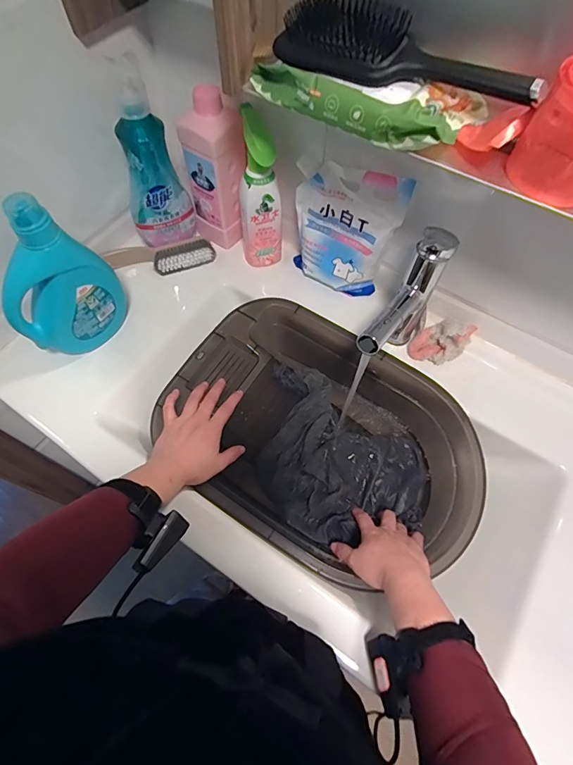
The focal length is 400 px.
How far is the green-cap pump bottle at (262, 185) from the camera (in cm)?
62.3
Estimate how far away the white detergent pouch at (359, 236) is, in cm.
60.5
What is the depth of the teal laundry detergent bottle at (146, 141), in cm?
59.7
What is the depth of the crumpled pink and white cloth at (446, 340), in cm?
61.9
